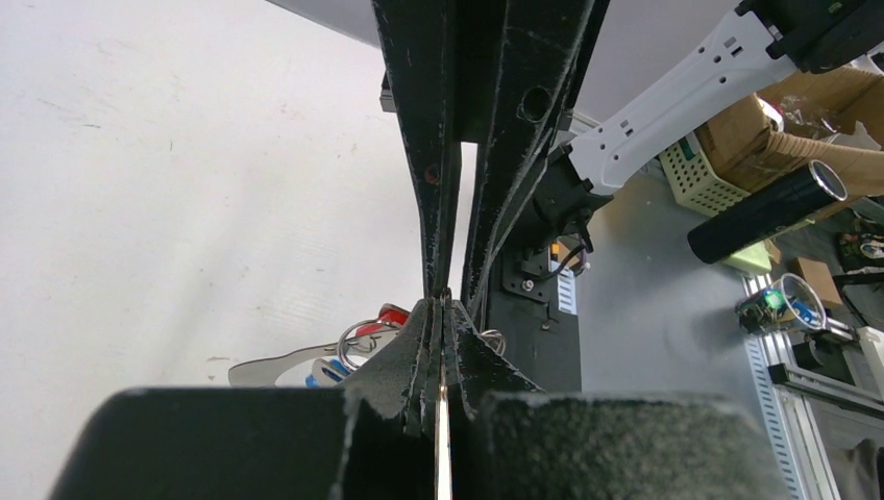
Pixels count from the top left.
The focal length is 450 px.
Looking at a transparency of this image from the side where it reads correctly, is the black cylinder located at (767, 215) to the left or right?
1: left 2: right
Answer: 2: right
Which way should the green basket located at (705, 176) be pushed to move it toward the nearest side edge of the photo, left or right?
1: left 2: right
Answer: 2: right
